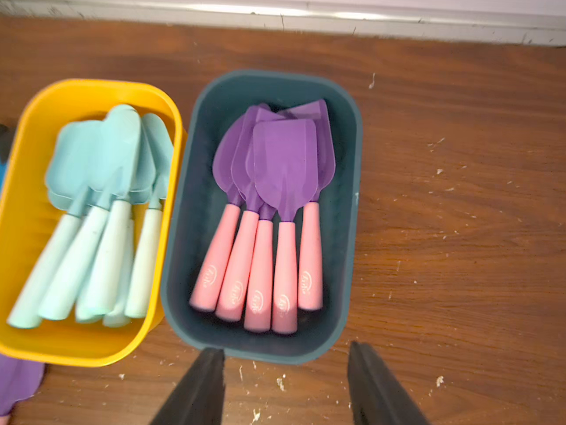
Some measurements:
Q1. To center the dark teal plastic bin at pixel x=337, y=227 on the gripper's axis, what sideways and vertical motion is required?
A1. right: 6.1 cm, down: 7.9 cm

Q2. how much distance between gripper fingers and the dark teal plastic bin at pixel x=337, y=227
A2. 22.6 cm

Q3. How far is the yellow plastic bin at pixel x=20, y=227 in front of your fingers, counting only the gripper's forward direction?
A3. 19.1 cm

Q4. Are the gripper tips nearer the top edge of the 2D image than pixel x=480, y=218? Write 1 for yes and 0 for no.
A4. 0

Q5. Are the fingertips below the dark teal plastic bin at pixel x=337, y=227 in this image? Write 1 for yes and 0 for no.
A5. 1

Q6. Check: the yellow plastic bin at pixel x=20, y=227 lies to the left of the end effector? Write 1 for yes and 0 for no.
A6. 1

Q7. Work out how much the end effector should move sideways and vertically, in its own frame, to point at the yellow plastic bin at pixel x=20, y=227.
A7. left: 26.5 cm, down: 7.4 cm

